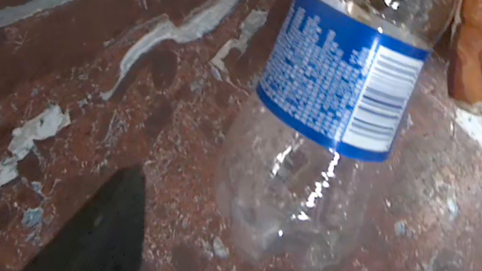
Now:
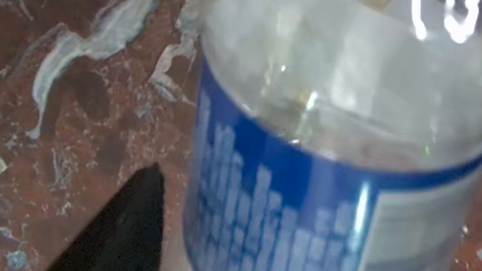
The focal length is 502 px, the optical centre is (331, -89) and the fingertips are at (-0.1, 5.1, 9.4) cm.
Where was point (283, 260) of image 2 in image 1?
[330, 80]
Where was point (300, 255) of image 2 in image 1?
[338, 76]
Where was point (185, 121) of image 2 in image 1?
[223, 93]
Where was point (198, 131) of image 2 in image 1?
[291, 30]
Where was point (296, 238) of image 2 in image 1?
[339, 66]
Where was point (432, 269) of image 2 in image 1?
[391, 113]
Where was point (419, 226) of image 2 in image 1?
[394, 76]
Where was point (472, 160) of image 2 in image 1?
[421, 49]
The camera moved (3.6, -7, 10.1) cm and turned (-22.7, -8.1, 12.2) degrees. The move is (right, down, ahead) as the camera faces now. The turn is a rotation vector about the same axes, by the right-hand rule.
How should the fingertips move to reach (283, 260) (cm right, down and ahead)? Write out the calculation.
In image 1: (330, 80)
Lens distortion: small
Without the rotation = (330, 80) rotated by (22.7, 8.1, -12.2) degrees = (414, -134)
Disparity in y = -134 - 260 = -394 px
Pixels from centre = -134 - (-89) = -45 px
Depth = (focal length * move down - pixels from centre * move ahead) / disparity = (502 * (-7) - (-45) * 10.1) / (-394) = (-3514 - (-454.5)) / (-394) = -3059.5 / (-394) = 7.8 cm
Right of the camera: about -0.7 cm
Down from the camera: about 5.1 cm
Offset = (right, down, depth) - fingertips = (-0.7, 5.1, 7.8) - (-0.1, 5.1, 9.4) = (-0.6, 0.0, -1.6) cm
Between the fingers? yes
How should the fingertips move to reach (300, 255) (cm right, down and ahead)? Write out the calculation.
In image 1: (338, 76)
Lens distortion: small
Without the rotation = (338, 76) rotated by (22.7, 8.1, -12.2) degrees = (421, -139)
Disparity in y = -139 - 255 = -394 px
Pixels from centre = -139 - (-89) = -50 px
Depth = (focal length * move down - pixels from centre * move ahead) / disparity = (502 * (-7) - (-50) * 10.1) / (-394) = (-3514 - (-505)) / (-394) = -3009 / (-394) = 7.6 cm
Right of the camera: about -0.5 cm
Down from the camera: about 4.9 cm
Offset = (right, down, depth) - fingertips = (-0.5, 4.9, 7.6) - (-0.1, 5.1, 9.4) = (-0.4, -0.2, -1.8) cm
Between the fingers? yes
